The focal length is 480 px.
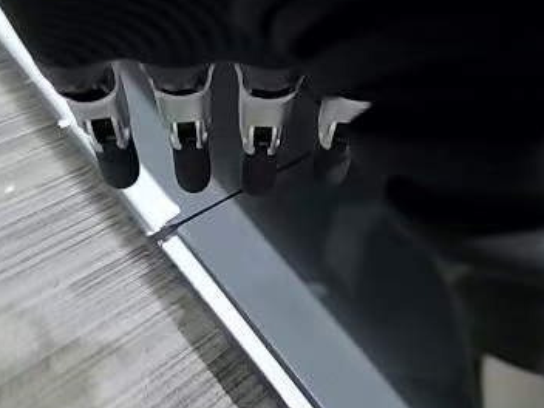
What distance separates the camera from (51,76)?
112 mm

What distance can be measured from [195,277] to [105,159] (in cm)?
36.7

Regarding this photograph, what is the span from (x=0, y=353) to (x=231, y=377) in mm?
276

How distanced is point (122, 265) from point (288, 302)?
0.849ft

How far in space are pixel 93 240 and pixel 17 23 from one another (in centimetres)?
60.9

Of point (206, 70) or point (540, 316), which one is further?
point (206, 70)

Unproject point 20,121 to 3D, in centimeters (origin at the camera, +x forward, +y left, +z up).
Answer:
(72.7, 38.1, 12.3)

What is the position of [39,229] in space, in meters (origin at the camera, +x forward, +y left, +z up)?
(0.632, 0.315, -0.036)

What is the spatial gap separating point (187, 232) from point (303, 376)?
7.63 inches

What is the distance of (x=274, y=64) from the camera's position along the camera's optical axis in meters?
0.075

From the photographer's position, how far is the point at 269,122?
6.61 inches

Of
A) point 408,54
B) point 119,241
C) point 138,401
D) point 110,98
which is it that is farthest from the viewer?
point 119,241

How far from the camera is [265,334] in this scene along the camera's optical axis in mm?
476

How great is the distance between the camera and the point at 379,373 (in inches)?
19.35

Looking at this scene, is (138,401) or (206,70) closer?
(206,70)

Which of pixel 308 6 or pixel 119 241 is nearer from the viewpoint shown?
pixel 308 6

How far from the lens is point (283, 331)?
484 mm

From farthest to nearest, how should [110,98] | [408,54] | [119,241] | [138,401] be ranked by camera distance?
1. [119,241]
2. [138,401]
3. [110,98]
4. [408,54]

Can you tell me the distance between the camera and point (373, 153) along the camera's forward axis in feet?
0.203

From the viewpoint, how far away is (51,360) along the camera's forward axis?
1.781ft

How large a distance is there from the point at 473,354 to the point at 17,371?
0.588m

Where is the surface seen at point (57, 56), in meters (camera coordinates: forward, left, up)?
(0.085, 0.038, 0.025)

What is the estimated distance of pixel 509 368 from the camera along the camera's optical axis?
0.063m
